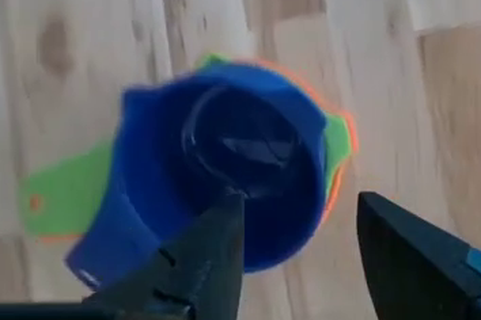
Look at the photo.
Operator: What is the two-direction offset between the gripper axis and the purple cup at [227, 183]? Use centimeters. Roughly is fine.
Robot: You'd move 3 centimeters left and 3 centimeters down.
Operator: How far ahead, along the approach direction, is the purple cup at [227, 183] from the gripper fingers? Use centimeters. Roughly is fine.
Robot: Around 8 centimeters forward.
